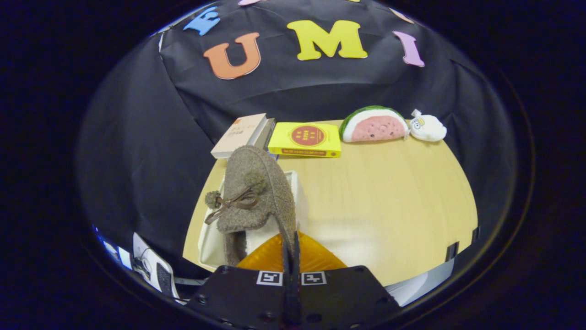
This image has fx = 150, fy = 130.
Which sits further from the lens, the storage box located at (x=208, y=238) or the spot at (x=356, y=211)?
The spot at (x=356, y=211)
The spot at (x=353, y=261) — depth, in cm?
Around 27.0 centimetres
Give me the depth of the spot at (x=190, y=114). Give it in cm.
Around 72.2 centimetres
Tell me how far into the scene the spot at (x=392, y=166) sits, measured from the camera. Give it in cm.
Around 46.0 centimetres
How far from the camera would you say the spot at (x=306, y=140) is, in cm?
Around 54.6 centimetres
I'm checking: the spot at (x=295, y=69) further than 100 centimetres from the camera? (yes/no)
No
